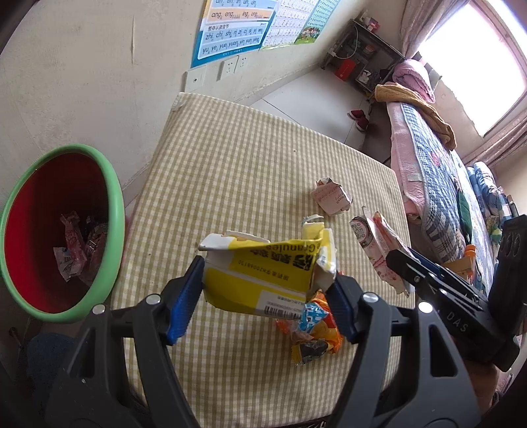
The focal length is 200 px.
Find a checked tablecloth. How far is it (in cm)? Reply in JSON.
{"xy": [237, 171], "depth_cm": 29.8}
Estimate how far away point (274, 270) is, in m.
0.10
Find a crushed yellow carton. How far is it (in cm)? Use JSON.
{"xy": [267, 273], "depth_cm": 9.8}
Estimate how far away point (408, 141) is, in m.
0.66
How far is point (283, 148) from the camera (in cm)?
35.1
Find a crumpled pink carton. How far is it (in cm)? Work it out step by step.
Location: (331, 196)
Edges: (319, 179), (342, 213)
Size in pixels = sqrt((342 - 319)^2 + (213 - 179)^2) = 41 px
Real size ≈ 6.5 cm
Distance = focal length * real size / size in pixels = 200 * 6.5 / 41 = 31.7 cm
